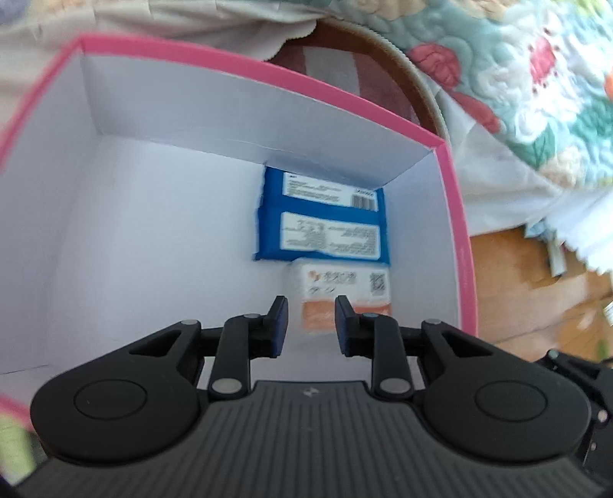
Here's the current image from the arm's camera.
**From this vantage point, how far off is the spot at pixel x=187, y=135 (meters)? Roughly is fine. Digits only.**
0.21

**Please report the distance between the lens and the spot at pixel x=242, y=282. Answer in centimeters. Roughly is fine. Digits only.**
21

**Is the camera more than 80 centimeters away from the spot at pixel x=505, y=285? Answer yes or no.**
No

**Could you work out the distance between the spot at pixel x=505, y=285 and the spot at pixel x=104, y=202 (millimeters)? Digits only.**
554

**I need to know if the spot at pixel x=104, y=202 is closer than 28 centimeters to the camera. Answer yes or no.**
Yes

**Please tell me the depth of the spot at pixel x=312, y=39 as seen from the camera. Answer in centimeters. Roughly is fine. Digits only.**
22

